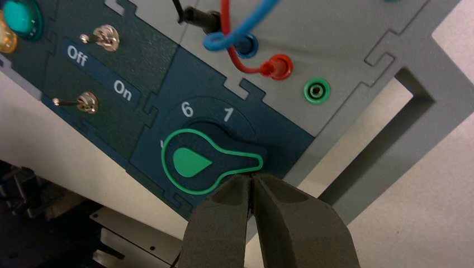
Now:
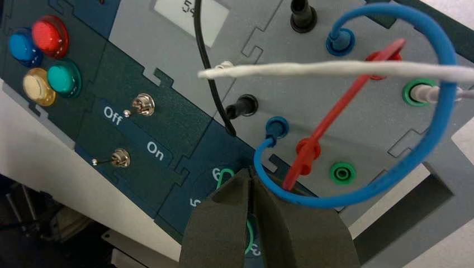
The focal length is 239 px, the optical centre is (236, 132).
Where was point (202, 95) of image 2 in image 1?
[166, 19]
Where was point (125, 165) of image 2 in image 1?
[93, 110]
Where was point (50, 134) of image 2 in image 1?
[27, 105]
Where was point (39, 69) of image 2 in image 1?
out of view
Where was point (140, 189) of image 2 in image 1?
[109, 136]
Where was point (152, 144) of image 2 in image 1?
[119, 83]
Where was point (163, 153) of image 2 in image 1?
[131, 92]
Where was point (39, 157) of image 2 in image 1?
[19, 131]
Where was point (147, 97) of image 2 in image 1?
[110, 29]
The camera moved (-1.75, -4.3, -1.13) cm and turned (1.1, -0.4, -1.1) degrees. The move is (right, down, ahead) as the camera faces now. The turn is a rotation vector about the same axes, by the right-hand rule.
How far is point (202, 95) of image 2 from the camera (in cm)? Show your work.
In image 1: (166, 19)
Lens distortion: small
Corrected for the turn = (166, 19) rotated by (-1.1, 0.4, 1.1) degrees = (171, 23)
Parallax in y = 23 − 95 = -72 px
Pixels from centre = 23 − 132 = -109 px
Depth = (focal length × move down − pixels from centre × move ahead) / parallax = (239 × (-4.3) − (-109) × (-1.13)) / (-72) = (-1027.7 − 123.17) / (-72) = -1150.87 / (-72) = 16.0 cm
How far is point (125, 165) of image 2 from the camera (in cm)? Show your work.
In image 1: (93, 110)
Lens distortion: small
Corrected for the turn = (93, 110) rotated by (-1.1, 0.4, 1.1) degrees = (96, 112)
Parallax in y = 112 − 165 = -53 px
Pixels from centre = 112 − 132 = -20 px
Depth = (focal length × move down − pixels from centre × move ahead) / parallax = (239 × (-4.3) − (-20) × (-1.13)) / (-53) = (-1027.7 − 22.6) / (-53) = -1050.3 / (-53) = 19.8 cm
